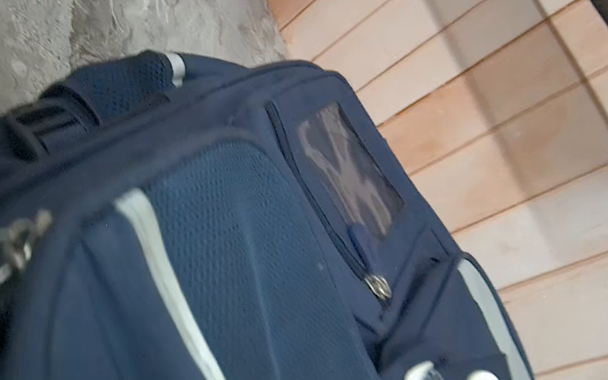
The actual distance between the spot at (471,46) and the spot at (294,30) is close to 22.3 centimeters.
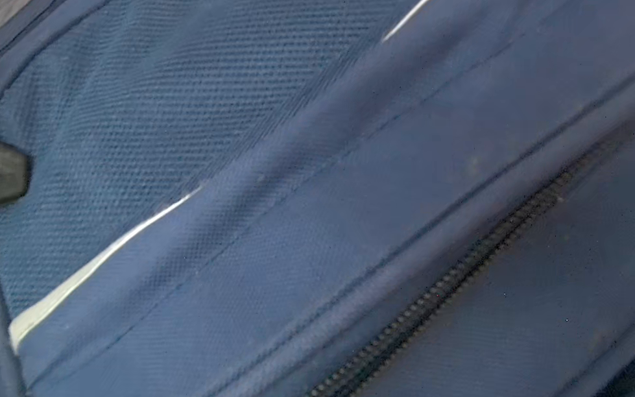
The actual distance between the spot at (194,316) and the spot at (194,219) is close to 2.1 centimeters.
